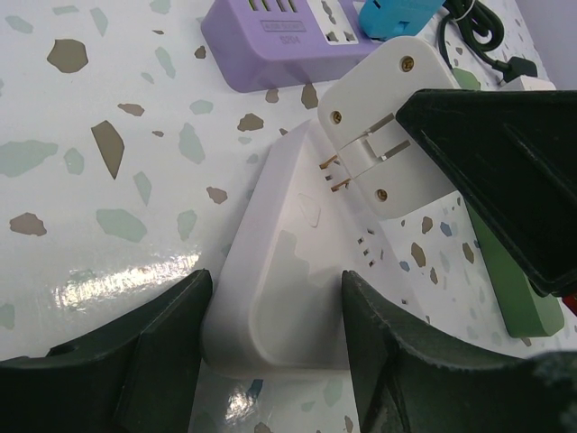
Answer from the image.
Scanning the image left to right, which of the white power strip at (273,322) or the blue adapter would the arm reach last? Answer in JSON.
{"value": "the blue adapter"}
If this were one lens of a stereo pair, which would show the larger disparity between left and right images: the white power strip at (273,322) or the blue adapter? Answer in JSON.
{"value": "the white power strip"}
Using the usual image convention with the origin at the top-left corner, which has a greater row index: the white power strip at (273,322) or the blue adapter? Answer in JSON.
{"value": "the white power strip"}
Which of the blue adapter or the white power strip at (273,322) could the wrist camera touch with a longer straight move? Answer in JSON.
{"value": "the blue adapter"}
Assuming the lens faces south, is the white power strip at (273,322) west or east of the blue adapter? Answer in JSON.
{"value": "east"}
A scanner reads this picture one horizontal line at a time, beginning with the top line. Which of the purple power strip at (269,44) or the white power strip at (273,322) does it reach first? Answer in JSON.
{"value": "the purple power strip"}
